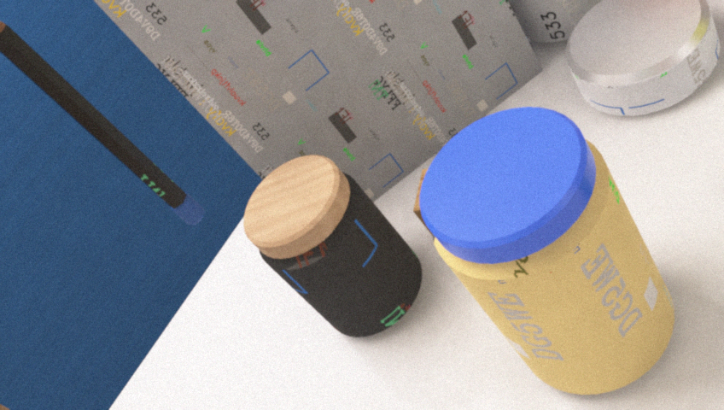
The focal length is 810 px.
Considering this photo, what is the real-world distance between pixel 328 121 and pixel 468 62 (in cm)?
10.0

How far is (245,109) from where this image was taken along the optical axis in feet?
1.598

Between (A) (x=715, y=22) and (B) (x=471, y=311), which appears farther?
(A) (x=715, y=22)

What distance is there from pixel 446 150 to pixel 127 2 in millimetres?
194

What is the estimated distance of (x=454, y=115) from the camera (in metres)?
0.547

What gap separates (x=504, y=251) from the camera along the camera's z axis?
0.314m

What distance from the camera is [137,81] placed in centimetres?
88.5

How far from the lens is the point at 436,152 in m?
0.559

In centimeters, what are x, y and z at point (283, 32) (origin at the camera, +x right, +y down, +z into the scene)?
(-4.6, -9.9, 46.9)

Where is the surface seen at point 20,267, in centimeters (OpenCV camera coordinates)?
(-34.7, 6.4, 82.6)

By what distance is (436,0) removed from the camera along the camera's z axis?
1.624ft

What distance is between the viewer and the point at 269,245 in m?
0.429

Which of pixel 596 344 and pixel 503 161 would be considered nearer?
pixel 503 161

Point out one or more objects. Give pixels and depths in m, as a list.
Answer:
- can [642, 54]: 0.467 m
- jar [549, 249]: 0.316 m

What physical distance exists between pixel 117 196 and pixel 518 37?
524mm

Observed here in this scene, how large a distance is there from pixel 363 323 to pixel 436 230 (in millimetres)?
156

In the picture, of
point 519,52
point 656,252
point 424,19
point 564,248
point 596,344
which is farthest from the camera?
point 519,52

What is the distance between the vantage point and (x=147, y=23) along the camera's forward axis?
1.436 feet
